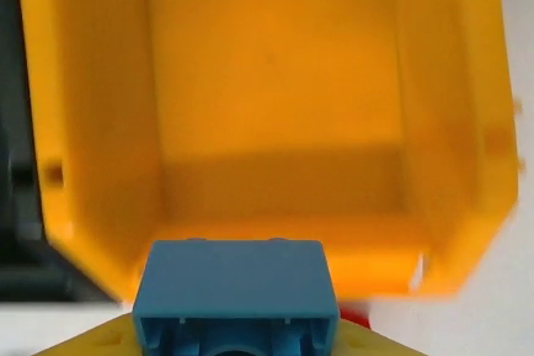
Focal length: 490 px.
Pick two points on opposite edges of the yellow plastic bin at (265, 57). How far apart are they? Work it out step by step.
True span ≈ 12.1 cm
Opposite edges: (30, 87), (508, 85)
Span in pixels = √((508 − 30)² + (87 − 85)²) = 478 px
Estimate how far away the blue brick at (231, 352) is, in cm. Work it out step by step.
True span ≈ 2.8 cm
Opposite edges: (144, 352), (329, 352)
Span in pixels = 329 − 144 = 185 px
Depth = focal length × true span ÷ span in pixels = 490 × 2.8 ÷ 185 = 7.4 cm
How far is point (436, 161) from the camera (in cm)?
14.8
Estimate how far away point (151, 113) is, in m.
0.196
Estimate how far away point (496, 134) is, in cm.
11.4
